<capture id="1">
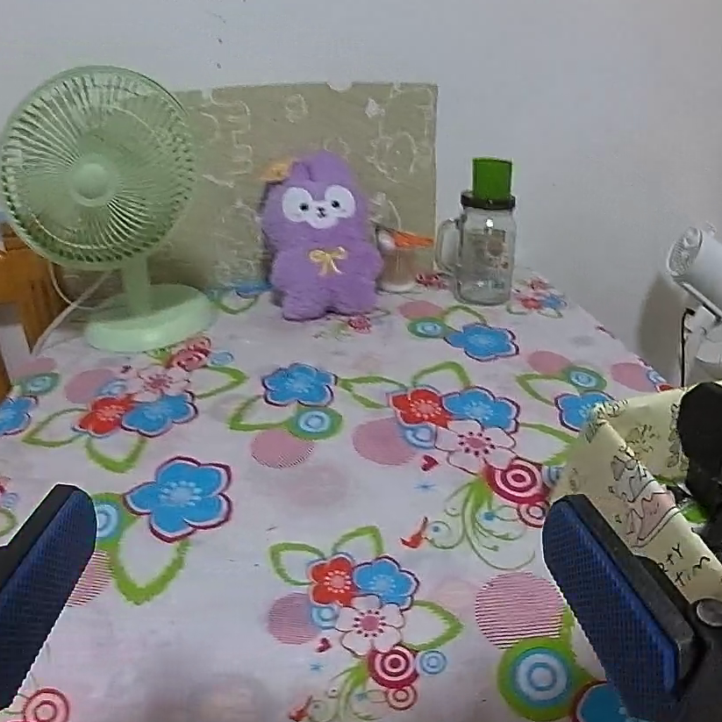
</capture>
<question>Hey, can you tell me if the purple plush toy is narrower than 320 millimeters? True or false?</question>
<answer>true</answer>
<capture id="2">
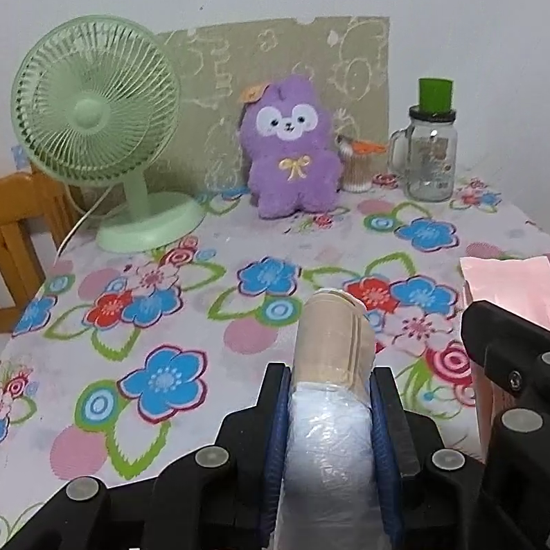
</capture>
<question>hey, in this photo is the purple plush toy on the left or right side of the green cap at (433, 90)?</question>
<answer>left</answer>
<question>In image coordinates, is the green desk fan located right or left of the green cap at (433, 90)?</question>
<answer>left</answer>
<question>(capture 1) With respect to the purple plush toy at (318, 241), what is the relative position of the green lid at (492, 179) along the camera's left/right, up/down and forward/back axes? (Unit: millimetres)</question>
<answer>right 217 millimeters / up 80 millimeters / back 24 millimeters</answer>
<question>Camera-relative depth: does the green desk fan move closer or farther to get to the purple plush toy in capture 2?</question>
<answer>farther</answer>
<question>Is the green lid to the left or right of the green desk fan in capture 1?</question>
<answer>right</answer>
